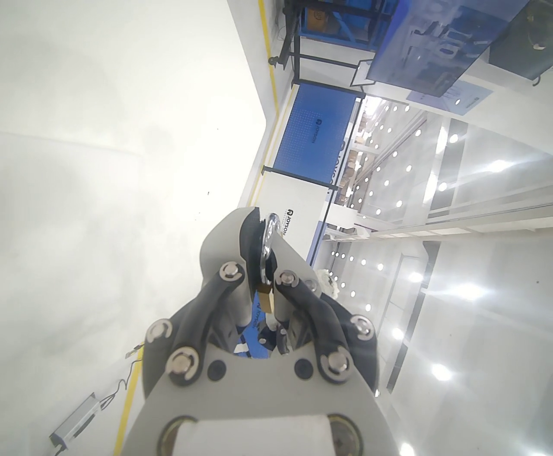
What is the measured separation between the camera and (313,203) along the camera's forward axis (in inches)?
123.02

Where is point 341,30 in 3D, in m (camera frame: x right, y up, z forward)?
(0.825, 2.223, 2.191)

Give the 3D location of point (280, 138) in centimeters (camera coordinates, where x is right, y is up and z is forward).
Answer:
(18.8, 140.5, 324.6)

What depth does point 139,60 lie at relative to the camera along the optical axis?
0.643ft

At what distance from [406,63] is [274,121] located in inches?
70.03

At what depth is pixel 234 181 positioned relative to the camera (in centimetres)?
56.7

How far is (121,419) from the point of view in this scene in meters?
1.50

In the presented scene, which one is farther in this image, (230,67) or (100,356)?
(230,67)

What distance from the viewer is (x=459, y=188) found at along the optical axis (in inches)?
152.49

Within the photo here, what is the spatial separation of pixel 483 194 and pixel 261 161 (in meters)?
3.92

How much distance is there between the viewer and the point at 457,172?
155.59 inches

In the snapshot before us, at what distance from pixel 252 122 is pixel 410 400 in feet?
18.17

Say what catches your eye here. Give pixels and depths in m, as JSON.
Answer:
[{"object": "white panel", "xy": [291, 218], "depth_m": 3.162}, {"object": "blue pegboard panel", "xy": [317, 125], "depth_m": 3.155}]

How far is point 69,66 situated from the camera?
0.467ft

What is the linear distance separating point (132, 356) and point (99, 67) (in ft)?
6.10

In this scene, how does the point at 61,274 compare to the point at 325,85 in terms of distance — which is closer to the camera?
the point at 61,274

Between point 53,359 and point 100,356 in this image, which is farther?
point 100,356

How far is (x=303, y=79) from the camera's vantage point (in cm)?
321.7
